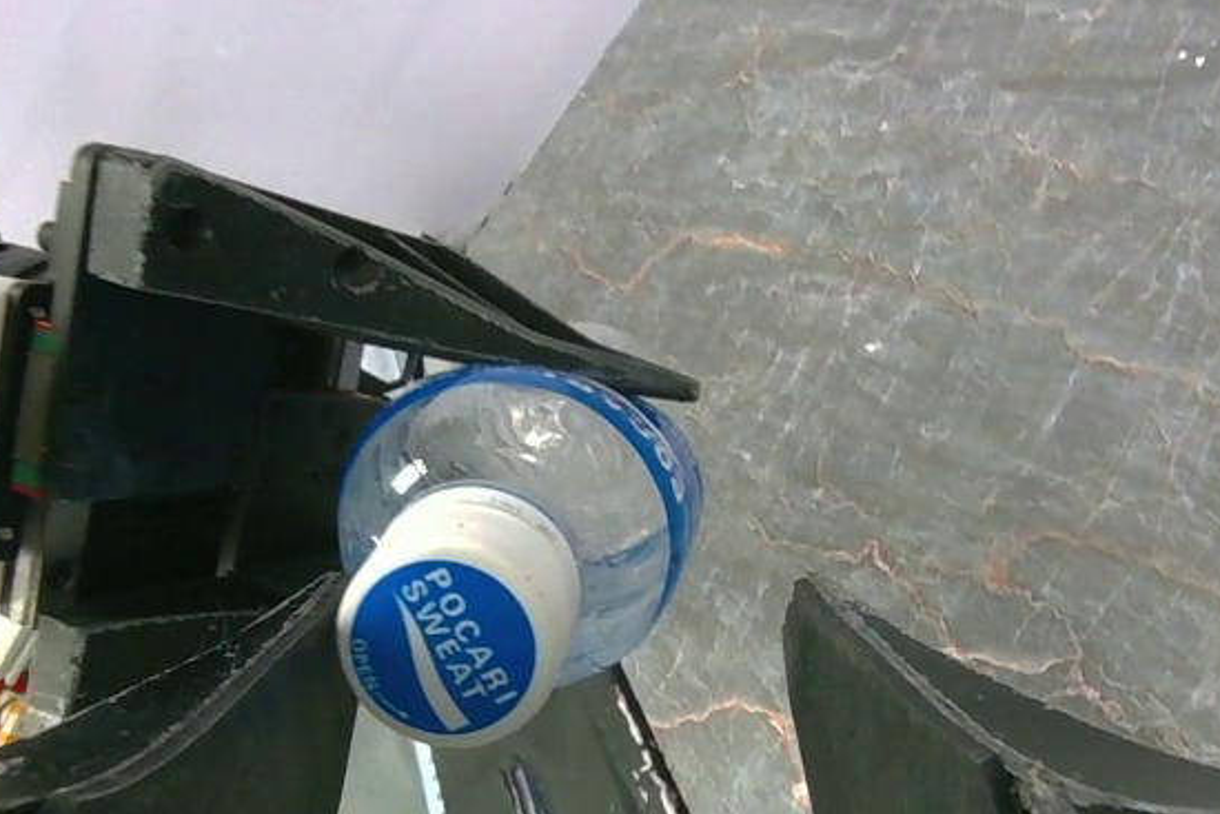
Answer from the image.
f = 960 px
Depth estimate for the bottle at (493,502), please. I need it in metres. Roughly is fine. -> Somewhere near 0.14 m.
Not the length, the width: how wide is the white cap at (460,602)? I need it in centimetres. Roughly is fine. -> Somewhere near 3 cm.
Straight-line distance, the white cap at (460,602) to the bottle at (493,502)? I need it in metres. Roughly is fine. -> Somewhere around 0.02 m.
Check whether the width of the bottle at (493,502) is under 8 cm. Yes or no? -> Yes.
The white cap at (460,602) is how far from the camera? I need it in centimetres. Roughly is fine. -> The camera is 12 cm from the white cap at (460,602).
